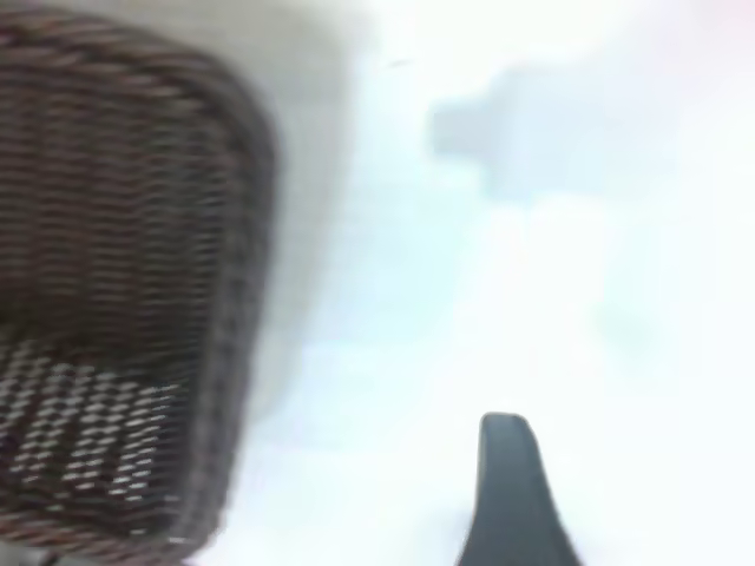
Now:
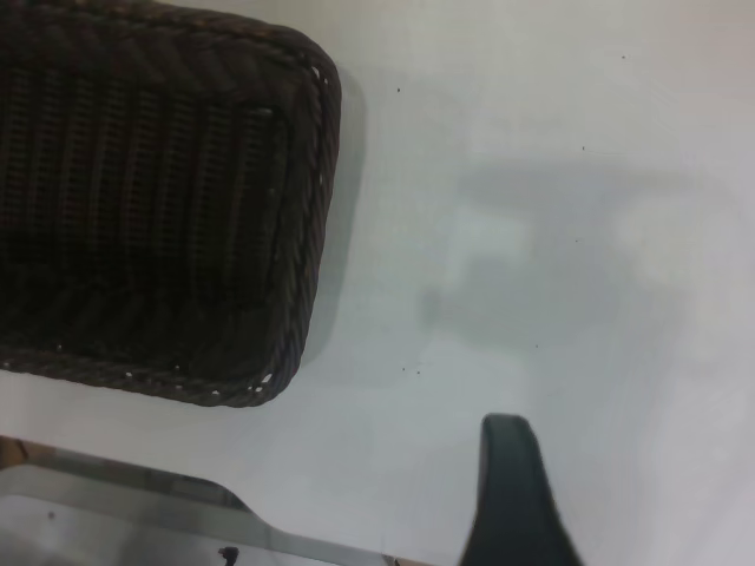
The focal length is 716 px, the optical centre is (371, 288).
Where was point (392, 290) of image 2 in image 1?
[371, 336]
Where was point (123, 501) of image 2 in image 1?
hidden
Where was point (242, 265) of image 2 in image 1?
[161, 308]
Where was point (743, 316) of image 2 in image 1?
out of view
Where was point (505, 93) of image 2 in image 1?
[552, 68]
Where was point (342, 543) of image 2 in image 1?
out of view
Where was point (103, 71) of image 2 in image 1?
out of view
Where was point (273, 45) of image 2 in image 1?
[143, 73]
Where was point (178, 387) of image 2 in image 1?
[62, 534]
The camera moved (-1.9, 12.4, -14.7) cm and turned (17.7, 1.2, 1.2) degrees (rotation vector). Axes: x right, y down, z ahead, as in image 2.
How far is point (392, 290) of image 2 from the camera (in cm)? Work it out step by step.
Match in image 1: (371, 336)
Lens distortion: small
Without the rotation = (371, 336) rotated by (-17.7, -1.2, -1.2) degrees = (359, 571)
Parallax in y = 571 − 290 = 281 px
Pixels from centre = 571 − 288 = 283 px
Depth = (focal length × move down − pixels from centre × move ahead) / parallax = (716 × 12.4 − 283 × (-14.7)) / 281 = (8878.4 − (-4160.1)) / 281 = 13038.5 / 281 = 46.4 cm
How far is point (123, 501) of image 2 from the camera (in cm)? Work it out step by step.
Match in image 1: hidden, so can't triangulate
Estimated depth ≈ 77.8 cm
